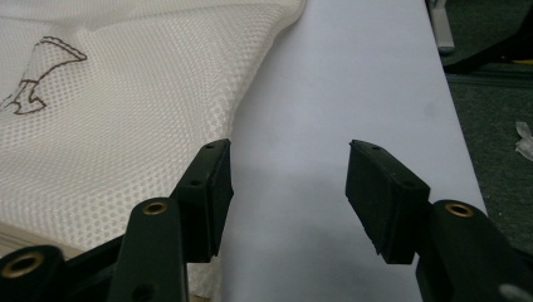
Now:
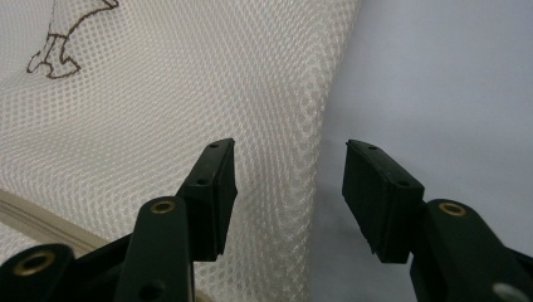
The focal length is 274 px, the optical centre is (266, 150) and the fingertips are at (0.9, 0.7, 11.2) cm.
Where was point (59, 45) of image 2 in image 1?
[30, 88]
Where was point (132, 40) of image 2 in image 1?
[96, 84]
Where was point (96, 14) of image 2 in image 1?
[66, 64]
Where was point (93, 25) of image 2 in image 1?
[62, 73]
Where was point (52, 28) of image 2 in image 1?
[25, 75]
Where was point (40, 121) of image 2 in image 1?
[2, 148]
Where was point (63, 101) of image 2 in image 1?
[26, 131]
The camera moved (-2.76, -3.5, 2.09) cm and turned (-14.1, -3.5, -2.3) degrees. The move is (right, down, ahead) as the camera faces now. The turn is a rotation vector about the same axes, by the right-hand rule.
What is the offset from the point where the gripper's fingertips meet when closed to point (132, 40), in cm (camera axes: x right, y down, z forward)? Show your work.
Same point in image 1: (96, 84)
Lens distortion: small
Without the rotation = (96, 84) rotated by (14.1, 3.5, 2.3) degrees = (108, 3)
Parallax in y = 3 - 40 = -37 px
Pixels from centre = 3 - 150 = -147 px
Depth = (focal length * move down - pixels from centre * move ahead) / parallax = (274 * (-3.5) - (-147) * 2.09) / (-37) = (-959 - (-307.23)) / (-37) = -651.77 / (-37) = 17.6 cm
Right of the camera = (x - centre x) * depth / focal length = (132 - 266) * 17.6 / 274 = -8.6 cm
Down from the camera = (y - centre y) * depth / focal length = (40 - 150) * 17.6 / 274 = -7.1 cm
From the fingertips = (right, down, depth) - fingertips = (-8.6, -7.1, 17.6) - (0.9, 0.7, 11.2) = (-9.5, -7.8, 6.4) cm
Between the fingers? no
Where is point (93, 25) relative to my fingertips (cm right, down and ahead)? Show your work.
Same point in image 1: (62, 73)
Lens distortion: small
Without the rotation = (62, 73) rotated by (14.1, 3.5, 2.3) degrees = (71, -10)
Parallax in y = -10 - 25 = -35 px
Pixels from centre = -10 - 150 = -160 px
Depth = (focal length * move down - pixels from centre * move ahead) / parallax = (274 * (-3.5) - (-160) * 2.09) / (-35) = (-959 - (-334.4)) / (-35) = -624.6 / (-35) = 17.8 cm
Right of the camera = (x - centre x) * depth / focal length = (93 - 266) * 17.8 / 274 = -11.2 cm
Down from the camera = (y - centre y) * depth / focal length = (25 - 150) * 17.8 / 274 = -8.1 cm
From the fingertips = (right, down, depth) - fingertips = (-11.2, -8.1, 17.8) - (0.9, 0.7, 11.2) = (-12.1, -8.8, 6.6) cm
Between the fingers? no
